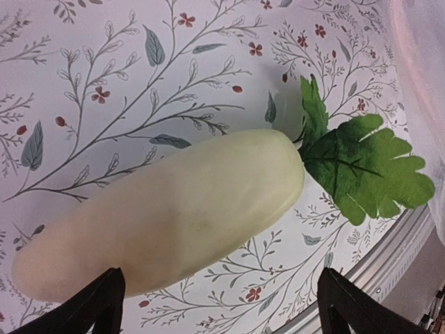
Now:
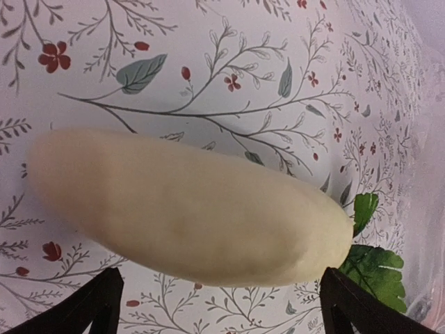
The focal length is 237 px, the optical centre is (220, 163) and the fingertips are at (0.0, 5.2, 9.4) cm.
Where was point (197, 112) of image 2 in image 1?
[87, 142]
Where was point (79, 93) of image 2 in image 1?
[11, 192]
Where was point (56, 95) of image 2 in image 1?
[1, 204]
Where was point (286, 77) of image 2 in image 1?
[152, 43]
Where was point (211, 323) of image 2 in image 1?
[226, 290]
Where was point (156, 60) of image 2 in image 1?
[36, 130]
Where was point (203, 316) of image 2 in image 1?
[212, 287]
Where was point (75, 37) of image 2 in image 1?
out of view
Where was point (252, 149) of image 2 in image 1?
[155, 133]
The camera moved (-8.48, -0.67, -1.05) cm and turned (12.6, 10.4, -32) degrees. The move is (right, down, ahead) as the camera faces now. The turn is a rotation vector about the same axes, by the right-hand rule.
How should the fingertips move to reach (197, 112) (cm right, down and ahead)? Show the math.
Same point in image 1: (87, 142)
Lens distortion: too large to triangulate
Estimated depth ≈ 13.9 cm
Right of the camera = (x - centre x) * depth / focal length = (197 - 220) * 13.9 / 237 = -1.3 cm
Down from the camera = (y - centre y) * depth / focal length = (112 - 163) * 13.9 / 237 = -3.0 cm
From the fingertips = (right, down, depth) - fingertips = (-1.3, -3.0, 13.9) - (0.0, 5.2, 9.4) = (-1.3, -8.2, 4.5) cm
If I closed now, would that point be between the fingertips? no
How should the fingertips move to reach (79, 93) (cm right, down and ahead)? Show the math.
Same point in image 1: (11, 192)
Lens distortion: too large to triangulate
Estimated depth ≈ 10.5 cm
Right of the camera ≈ -7.3 cm
Down from the camera ≈ -3.7 cm
From the fingertips = (right, down, depth) - fingertips = (-7.3, -3.7, 10.5) - (0.0, 5.2, 9.4) = (-7.3, -8.9, 1.1) cm
If I closed now, would that point be between the fingertips? no
